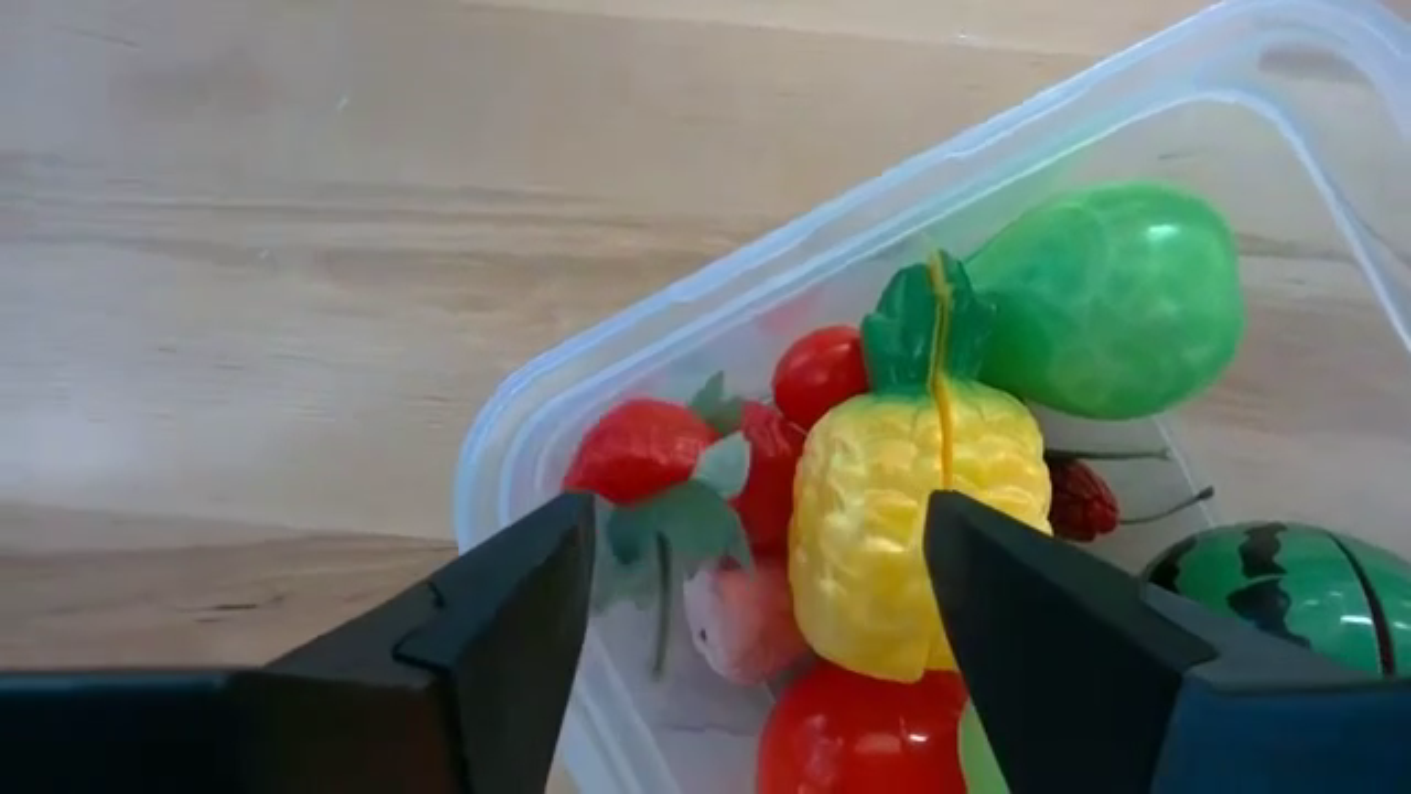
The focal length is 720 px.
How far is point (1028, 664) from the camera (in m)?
0.08
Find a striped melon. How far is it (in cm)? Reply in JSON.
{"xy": [1279, 583], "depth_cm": 13.2}
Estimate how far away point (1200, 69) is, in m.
0.19
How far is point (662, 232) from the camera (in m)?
0.19
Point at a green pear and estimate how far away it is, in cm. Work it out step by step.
Location: (1114, 298)
Edges: (990, 317), (1242, 287)
Span in the image = √((1242 − 990)² + (317 − 287)²) = 254 px
Physical span ≈ 4.6 cm
Depth = focal length × physical span / span in the image = 720 × 4.6 / 254 = 13.0 cm
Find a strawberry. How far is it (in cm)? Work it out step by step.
Location: (642, 448)
Edges: (607, 497), (675, 404)
Span in the image = √((675 − 607)² + (497 − 404)²) = 115 px
Physical span ≈ 2.4 cm
Depth = focal length × physical span / span in the image = 720 × 2.4 / 115 = 15.0 cm
